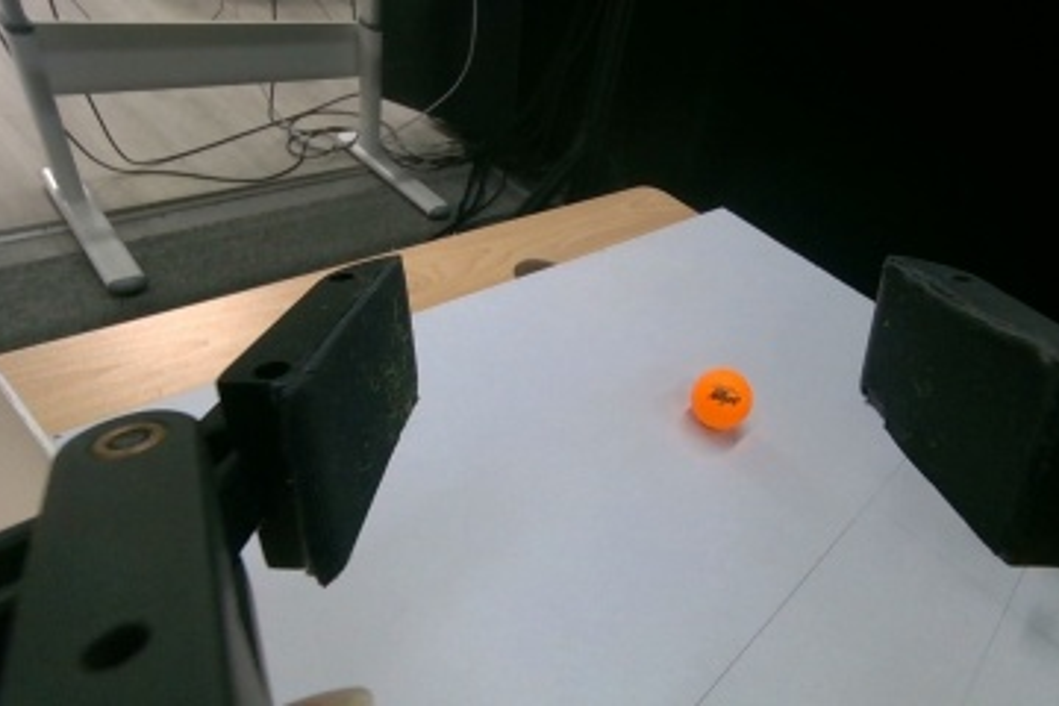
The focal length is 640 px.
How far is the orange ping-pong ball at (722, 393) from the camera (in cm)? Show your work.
True size ≈ 3.8 cm
Opposite edges: (722, 369), (722, 428)
Size in the image = 428 - 369 = 59 px
Distance = focal length * true size / size in the image = 640 * 3.8 / 59 = 41.2 cm
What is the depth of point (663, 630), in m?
0.312
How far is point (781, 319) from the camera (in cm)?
56.4
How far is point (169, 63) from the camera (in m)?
1.485
